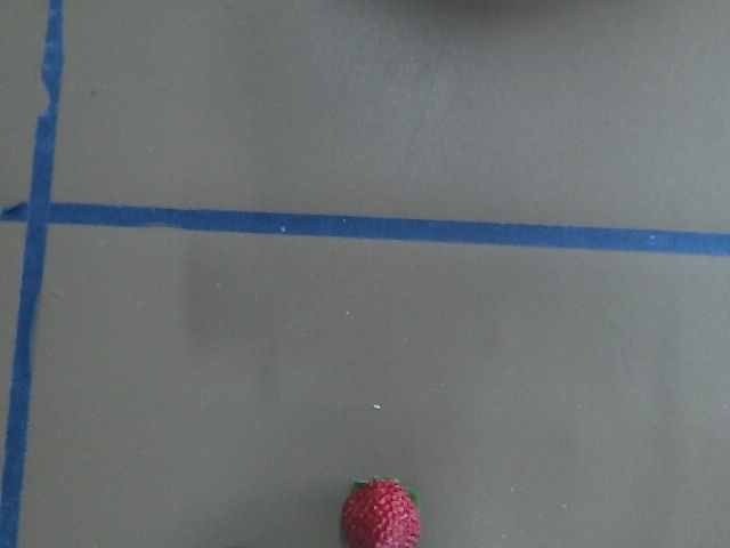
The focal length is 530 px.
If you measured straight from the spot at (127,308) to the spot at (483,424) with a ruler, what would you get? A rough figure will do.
17 cm.
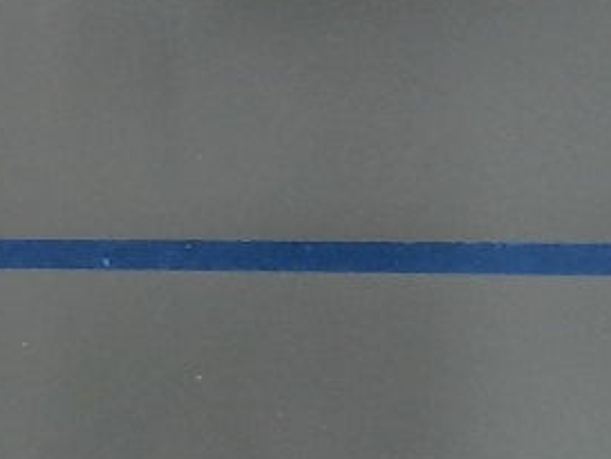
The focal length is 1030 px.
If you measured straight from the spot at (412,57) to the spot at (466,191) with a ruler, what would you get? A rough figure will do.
5 cm.
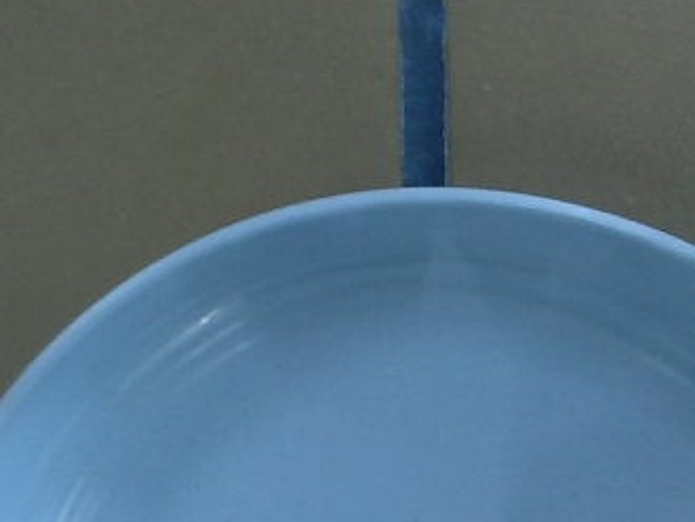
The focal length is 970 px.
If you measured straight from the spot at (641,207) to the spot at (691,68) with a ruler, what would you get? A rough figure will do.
3 cm.
